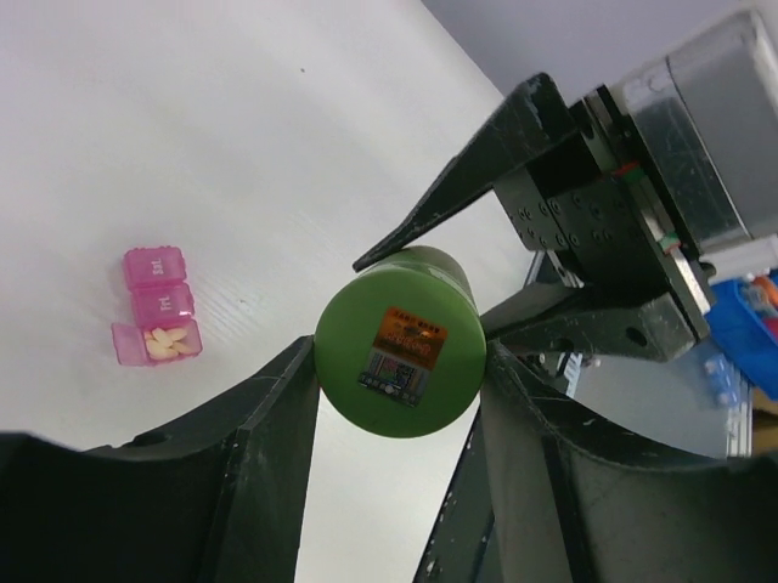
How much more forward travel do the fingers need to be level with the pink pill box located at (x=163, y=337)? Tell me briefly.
Around 113 millimetres to go.

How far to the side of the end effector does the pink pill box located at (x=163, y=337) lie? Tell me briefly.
From here, 170 millimetres to the left.

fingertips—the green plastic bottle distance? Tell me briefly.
18 millimetres away.

